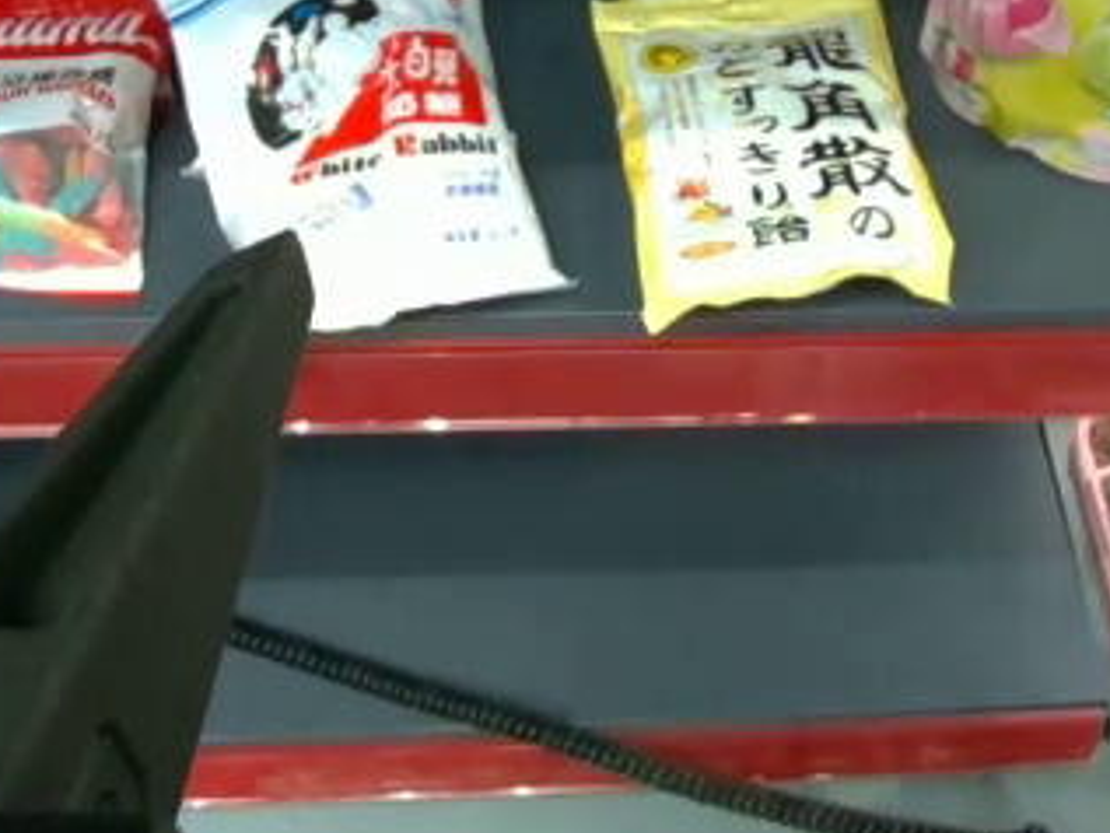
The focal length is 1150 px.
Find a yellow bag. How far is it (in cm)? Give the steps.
Position in the image: (782, 190)
Edges: (628, 177), (904, 131)
Apparent span = sqrt((904 - 628)**2 + (177 - 131)**2) = 280 px
Real span ~ 11.9 cm
Depth = focal length * real span / apparent span = 1150 * 11.9 / 280 = 48.9 cm
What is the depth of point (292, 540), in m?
0.81
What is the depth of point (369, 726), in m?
0.73
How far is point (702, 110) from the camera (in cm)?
49.1
